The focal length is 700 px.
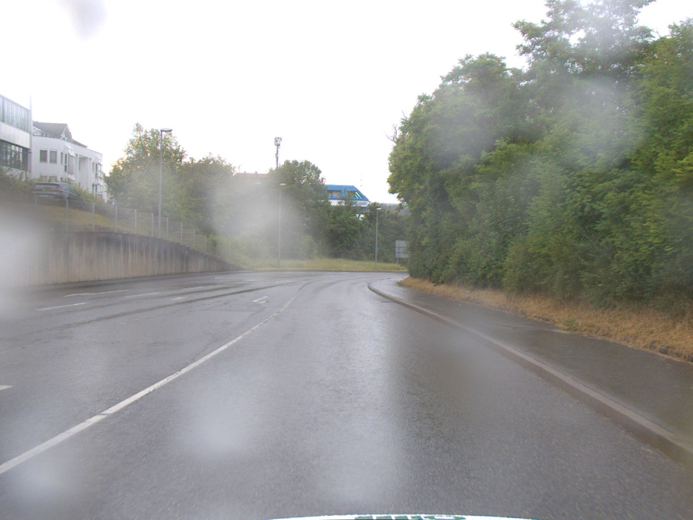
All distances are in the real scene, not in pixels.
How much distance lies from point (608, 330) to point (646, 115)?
4472mm

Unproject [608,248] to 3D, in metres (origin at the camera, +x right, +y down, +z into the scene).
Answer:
(5.71, -0.23, 15.05)

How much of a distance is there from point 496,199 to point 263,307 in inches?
420

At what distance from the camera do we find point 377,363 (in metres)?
10.3

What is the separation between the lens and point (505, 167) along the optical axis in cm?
2426

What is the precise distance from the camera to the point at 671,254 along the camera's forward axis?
12290 mm

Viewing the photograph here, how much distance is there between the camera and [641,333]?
12049 mm

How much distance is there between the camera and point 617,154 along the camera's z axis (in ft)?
53.3

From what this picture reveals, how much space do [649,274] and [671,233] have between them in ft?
4.40

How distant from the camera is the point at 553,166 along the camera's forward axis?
20487 mm

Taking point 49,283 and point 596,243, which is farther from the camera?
point 49,283

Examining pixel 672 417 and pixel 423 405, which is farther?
pixel 423 405

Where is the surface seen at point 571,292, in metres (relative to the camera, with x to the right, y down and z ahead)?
(5.60, 0.77, 17.17)

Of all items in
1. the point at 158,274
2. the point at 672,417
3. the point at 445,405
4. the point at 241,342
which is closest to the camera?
the point at 672,417

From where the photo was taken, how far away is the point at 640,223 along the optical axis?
523 inches

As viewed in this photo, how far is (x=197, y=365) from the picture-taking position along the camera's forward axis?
9943mm

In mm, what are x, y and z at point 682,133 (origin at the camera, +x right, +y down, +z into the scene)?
(6517, -2346, 13322)

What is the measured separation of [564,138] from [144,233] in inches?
964

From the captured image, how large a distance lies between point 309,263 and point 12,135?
30919mm

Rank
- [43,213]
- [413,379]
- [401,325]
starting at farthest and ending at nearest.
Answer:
[43,213], [401,325], [413,379]

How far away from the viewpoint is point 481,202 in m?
27.5

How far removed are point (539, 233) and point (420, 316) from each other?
390 cm

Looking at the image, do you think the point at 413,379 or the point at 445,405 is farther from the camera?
the point at 413,379
